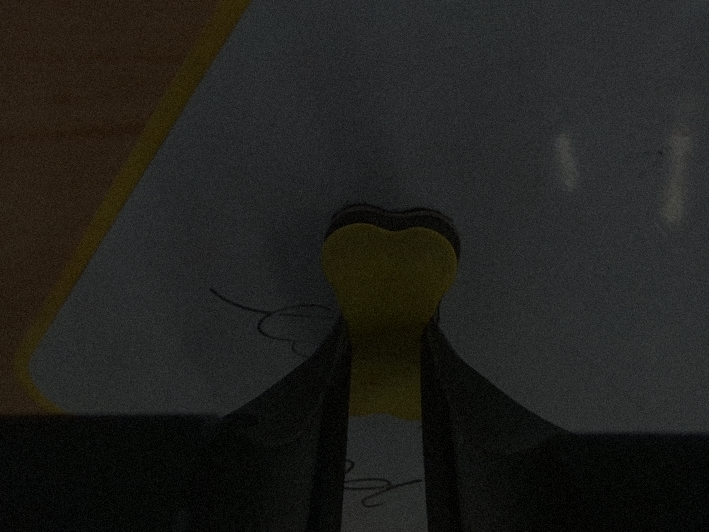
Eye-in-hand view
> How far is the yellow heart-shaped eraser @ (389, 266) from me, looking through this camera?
12.7 centimetres
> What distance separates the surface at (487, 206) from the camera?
13.1 centimetres
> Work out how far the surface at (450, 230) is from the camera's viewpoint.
12.8 centimetres
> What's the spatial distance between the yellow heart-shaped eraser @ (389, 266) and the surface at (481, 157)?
3.7 centimetres
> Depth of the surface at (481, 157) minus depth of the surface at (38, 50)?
-14.1 centimetres
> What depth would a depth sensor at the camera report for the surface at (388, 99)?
12.0 centimetres
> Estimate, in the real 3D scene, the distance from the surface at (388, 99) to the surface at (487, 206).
3.9 centimetres
